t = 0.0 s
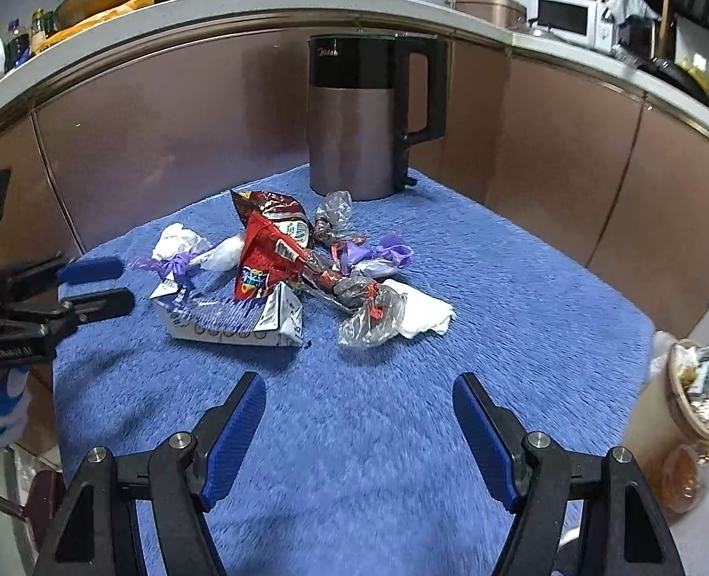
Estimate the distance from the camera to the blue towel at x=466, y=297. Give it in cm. 28.8 centimeters
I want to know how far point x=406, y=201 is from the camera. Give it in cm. 42.9 centimeters
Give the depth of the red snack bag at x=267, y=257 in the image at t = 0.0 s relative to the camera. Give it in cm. 25.4 centimeters
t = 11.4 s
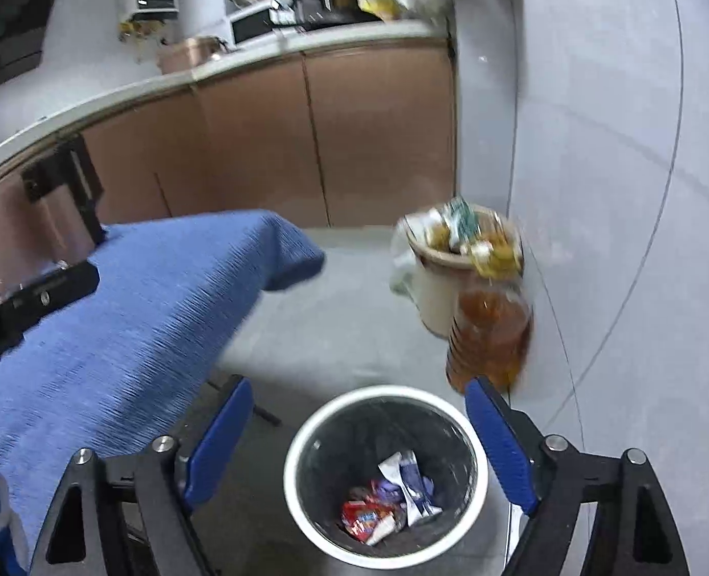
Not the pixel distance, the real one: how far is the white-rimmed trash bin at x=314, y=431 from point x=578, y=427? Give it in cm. 34.6 centimeters
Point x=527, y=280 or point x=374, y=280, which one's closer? point x=527, y=280
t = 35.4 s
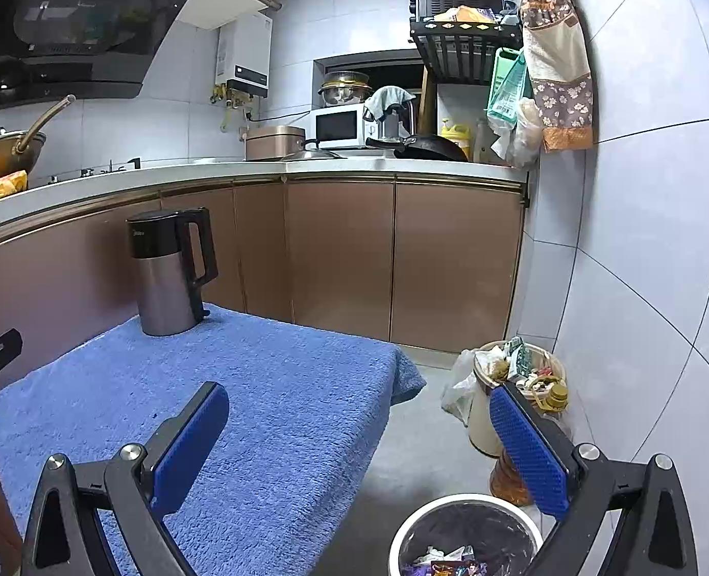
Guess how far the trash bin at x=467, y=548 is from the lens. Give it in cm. 41.9 centimeters
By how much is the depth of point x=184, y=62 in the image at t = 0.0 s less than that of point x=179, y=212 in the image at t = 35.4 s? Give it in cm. 20.7 centimeters
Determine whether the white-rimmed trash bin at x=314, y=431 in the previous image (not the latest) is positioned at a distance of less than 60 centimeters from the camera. yes
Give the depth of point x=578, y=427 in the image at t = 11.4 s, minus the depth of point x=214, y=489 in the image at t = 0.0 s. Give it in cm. 22.8 centimeters
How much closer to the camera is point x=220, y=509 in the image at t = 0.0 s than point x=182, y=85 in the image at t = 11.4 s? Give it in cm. 67.7 centimeters
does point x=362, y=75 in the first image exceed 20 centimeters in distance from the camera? yes
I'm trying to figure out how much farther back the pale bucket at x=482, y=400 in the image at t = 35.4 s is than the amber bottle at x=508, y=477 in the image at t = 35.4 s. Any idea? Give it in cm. 15.8 centimeters
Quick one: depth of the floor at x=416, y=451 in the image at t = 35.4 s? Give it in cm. 83.2 centimeters
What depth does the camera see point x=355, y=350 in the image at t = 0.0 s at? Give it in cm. 24.7 centimeters
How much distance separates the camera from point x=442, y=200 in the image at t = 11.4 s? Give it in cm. 100.3 centimeters
